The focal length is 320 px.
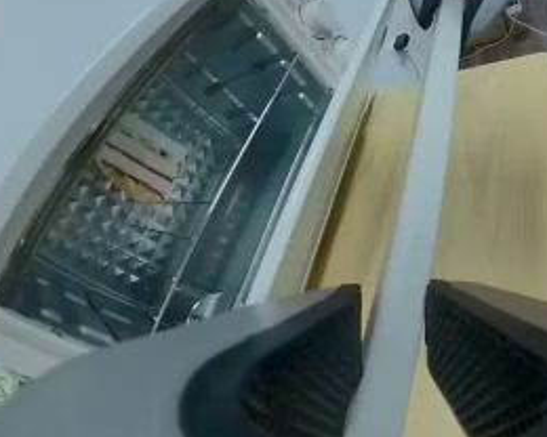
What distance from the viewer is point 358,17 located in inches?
36.52

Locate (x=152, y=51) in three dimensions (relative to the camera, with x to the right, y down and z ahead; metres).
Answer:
(-0.095, -0.115, 0.217)

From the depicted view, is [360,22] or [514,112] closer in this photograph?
[514,112]

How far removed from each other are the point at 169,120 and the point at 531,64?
50.2 centimetres

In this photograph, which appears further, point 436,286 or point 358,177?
point 358,177

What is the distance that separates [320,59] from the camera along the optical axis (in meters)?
0.323

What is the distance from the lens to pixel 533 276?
0.185 metres

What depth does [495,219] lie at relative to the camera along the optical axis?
0.738 feet

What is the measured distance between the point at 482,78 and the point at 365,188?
197 millimetres

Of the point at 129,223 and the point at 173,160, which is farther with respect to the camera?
the point at 129,223

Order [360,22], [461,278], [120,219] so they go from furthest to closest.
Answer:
[360,22]
[120,219]
[461,278]

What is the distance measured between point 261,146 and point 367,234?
249 mm

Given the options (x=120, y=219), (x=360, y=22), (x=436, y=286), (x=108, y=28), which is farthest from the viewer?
(x=360, y=22)

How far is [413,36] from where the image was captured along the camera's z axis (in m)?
1.157

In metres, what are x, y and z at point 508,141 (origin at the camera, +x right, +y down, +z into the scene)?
(0.219, -0.065, 0.239)

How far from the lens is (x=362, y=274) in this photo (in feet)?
1.024

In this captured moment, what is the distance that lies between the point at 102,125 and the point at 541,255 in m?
0.336

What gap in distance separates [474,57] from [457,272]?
5.141 ft

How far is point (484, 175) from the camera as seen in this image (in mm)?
247

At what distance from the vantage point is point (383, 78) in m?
1.036

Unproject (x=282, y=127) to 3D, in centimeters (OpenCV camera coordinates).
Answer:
(1.0, -13.3, 46.3)

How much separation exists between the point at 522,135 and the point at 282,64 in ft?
0.898

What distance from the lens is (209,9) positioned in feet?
0.916
